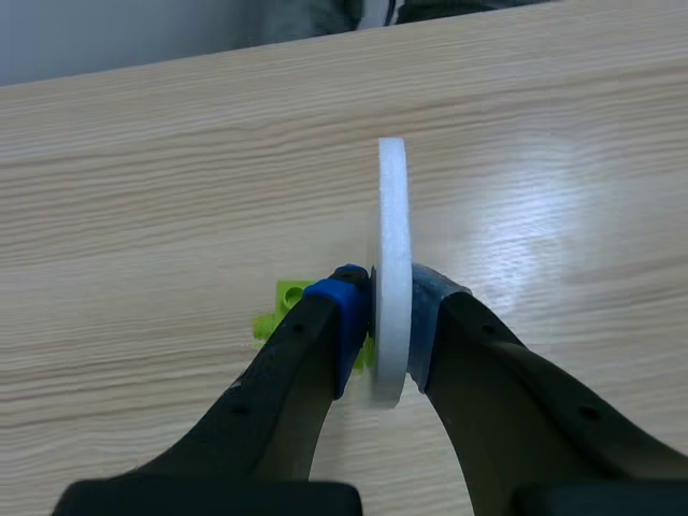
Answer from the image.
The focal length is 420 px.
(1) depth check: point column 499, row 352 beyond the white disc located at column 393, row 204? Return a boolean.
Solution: false
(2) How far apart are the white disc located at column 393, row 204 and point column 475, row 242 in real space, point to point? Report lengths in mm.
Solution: 107 mm
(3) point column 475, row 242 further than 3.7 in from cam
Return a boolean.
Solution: true
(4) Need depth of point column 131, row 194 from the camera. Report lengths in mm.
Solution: 251 mm
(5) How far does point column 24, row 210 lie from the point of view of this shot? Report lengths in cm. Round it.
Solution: 25 cm
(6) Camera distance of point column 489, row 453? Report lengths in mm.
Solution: 101 mm
